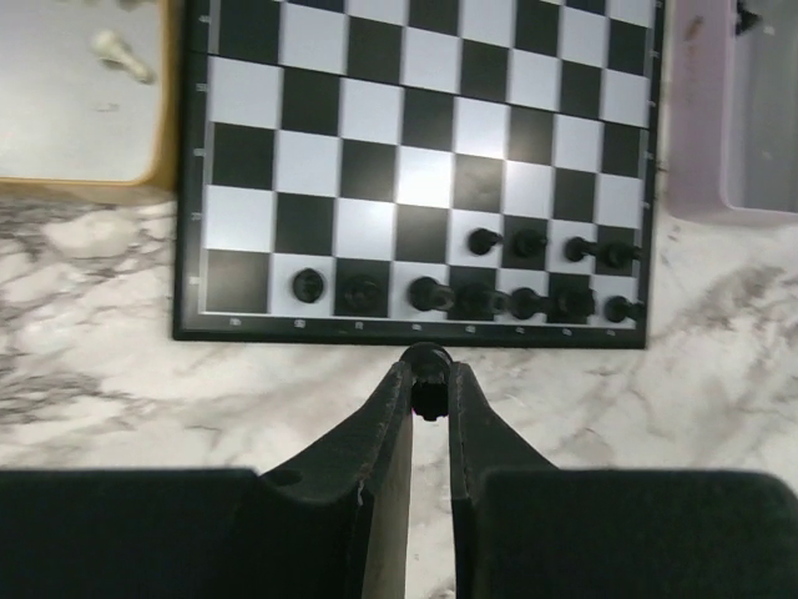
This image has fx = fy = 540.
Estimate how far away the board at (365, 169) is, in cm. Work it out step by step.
Physical size ≈ 27.5 cm
Edge pixels: (181, 166), (653, 174)
Size in pixels = √((653 − 181)² + (174 − 166)²) = 472 px
Distance from the camera = focal length × physical size / size in pixels = 540 × 27.5 / 472 = 31.5 cm
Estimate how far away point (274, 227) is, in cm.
27.7
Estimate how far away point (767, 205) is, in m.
0.396
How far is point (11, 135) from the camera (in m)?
0.252
